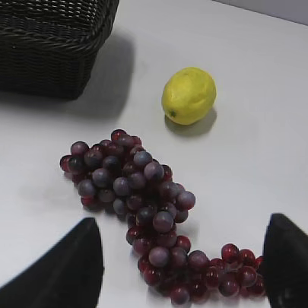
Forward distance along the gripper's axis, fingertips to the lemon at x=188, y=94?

Something like 304 mm.

